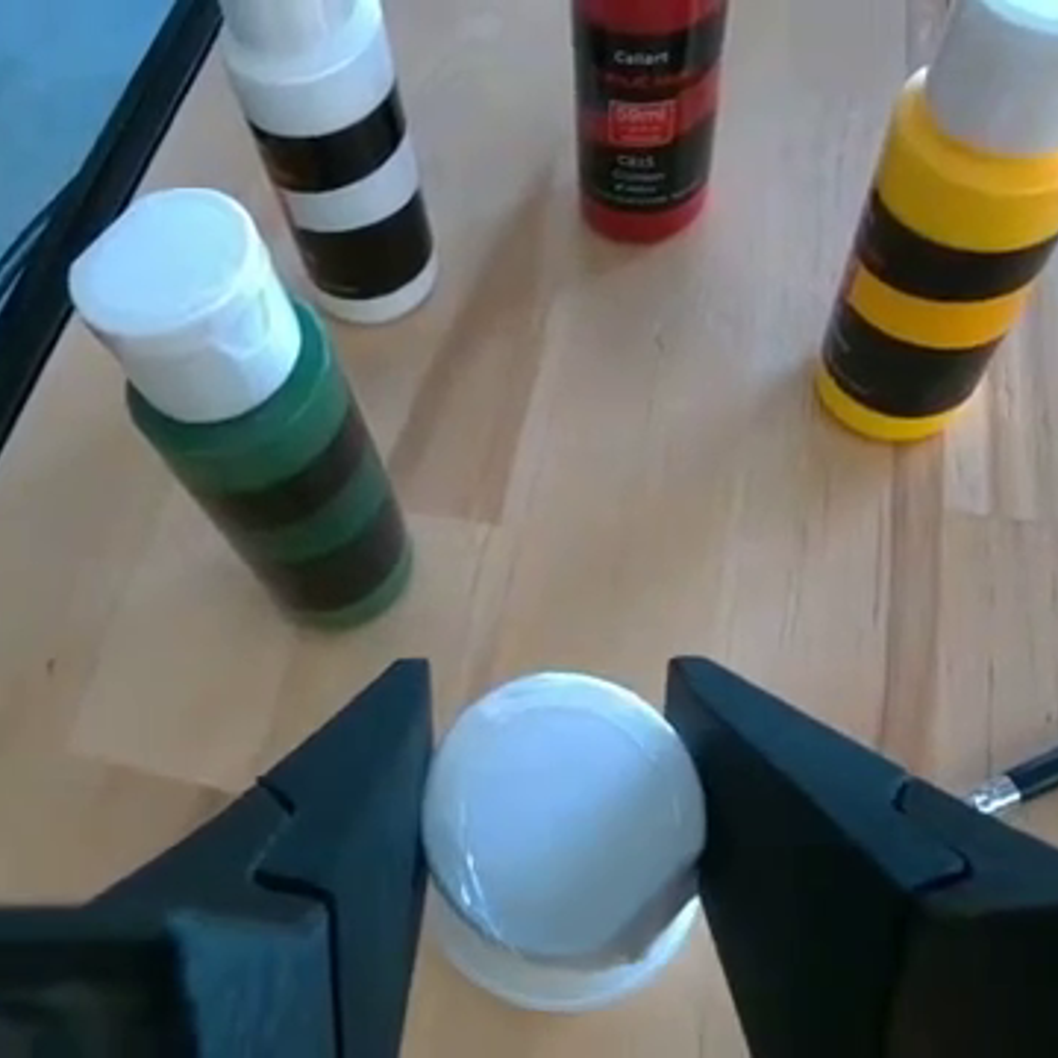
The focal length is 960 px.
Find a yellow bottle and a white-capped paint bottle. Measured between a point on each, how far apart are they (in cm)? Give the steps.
Yellow bottle: at (1000, 136), depth ≈ 14.4 cm
White-capped paint bottle: at (301, 54), depth ≈ 18.1 cm
Offset across the image ≈ 11.8 cm
Depth offset = 18.1 − 14.4 = 3.7 cm
Distance = √(offset across the image² + depth offset²) = √(11.8² + 3.7²) = 12.4 cm
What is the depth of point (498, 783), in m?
0.090
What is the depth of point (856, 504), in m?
0.207
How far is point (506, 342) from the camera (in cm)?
23.9
